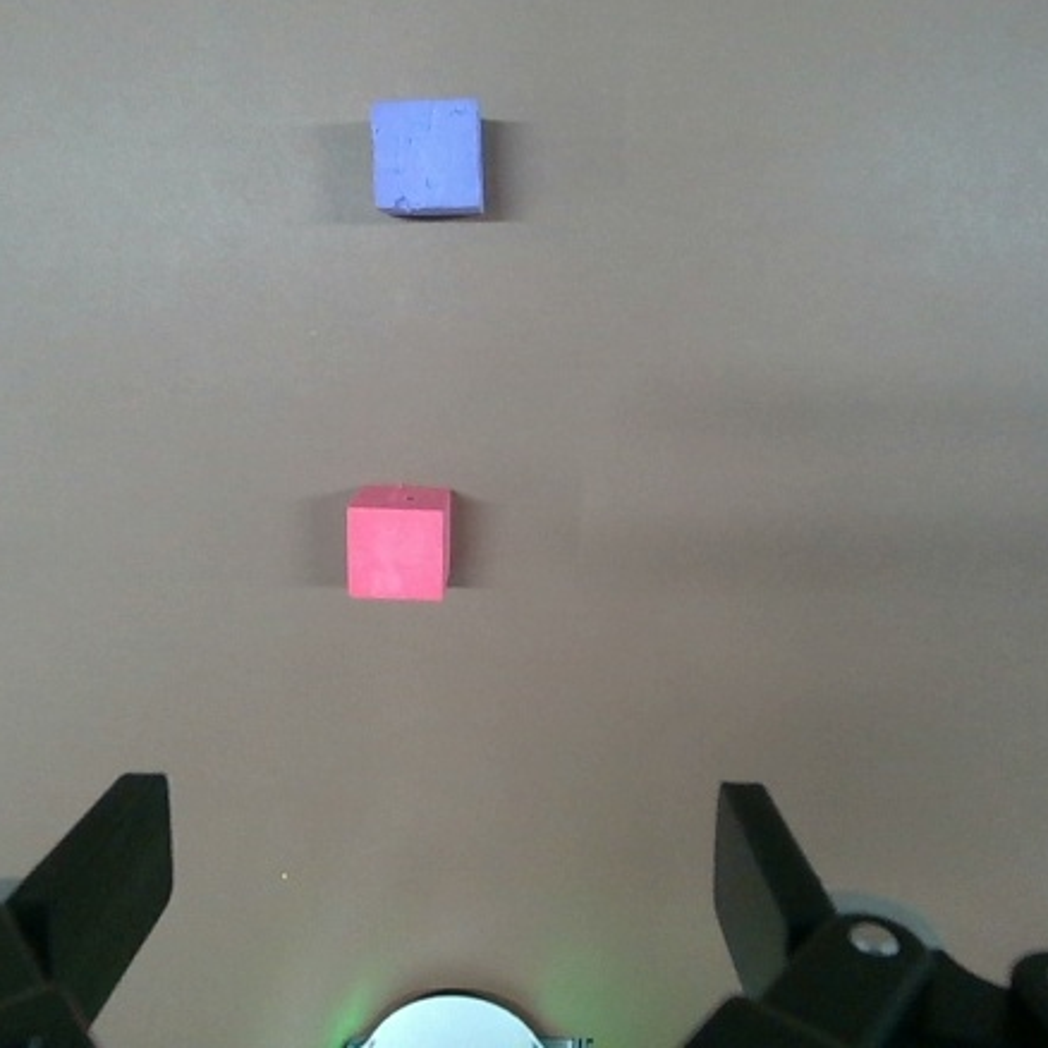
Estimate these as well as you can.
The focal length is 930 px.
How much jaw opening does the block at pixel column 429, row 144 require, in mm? 63 mm
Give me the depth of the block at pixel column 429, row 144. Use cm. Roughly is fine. 52 cm
